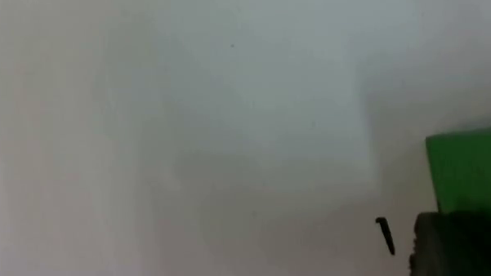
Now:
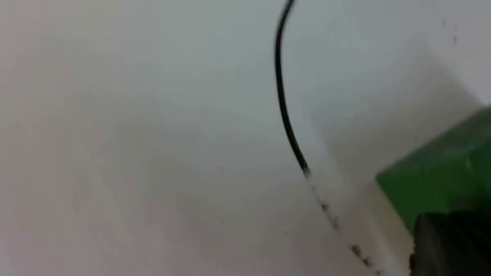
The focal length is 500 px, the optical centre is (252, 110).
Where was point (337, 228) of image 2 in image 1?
out of view
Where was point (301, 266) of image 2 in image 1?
out of view
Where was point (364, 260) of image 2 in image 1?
out of view
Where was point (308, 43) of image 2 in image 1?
out of view
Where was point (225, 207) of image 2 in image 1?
out of view
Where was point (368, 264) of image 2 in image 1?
out of view
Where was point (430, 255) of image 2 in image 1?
on the gripper
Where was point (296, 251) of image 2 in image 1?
out of view
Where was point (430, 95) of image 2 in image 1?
out of view
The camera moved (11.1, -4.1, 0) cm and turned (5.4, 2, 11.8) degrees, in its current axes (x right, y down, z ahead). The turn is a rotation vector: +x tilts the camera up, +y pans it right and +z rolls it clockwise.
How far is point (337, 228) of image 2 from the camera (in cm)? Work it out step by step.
Match in image 1: out of view, so can't triangulate
Depth by eye ~ 15.9 cm
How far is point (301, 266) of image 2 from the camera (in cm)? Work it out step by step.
Match in image 1: out of view, so can't triangulate
Depth by eye ~ 15.4 cm
